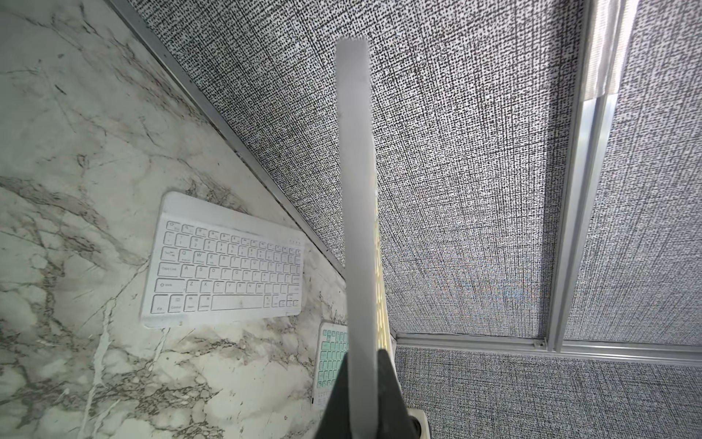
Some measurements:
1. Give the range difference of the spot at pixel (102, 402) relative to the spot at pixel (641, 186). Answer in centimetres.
-11.0
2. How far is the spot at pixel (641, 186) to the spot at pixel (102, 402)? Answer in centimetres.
67.1
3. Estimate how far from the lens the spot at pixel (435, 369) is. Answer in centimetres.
80.7
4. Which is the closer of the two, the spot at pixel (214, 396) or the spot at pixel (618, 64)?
spot at pixel (618, 64)
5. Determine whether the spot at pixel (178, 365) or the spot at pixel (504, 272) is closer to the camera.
spot at pixel (178, 365)
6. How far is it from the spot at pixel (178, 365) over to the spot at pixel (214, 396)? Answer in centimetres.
6.6
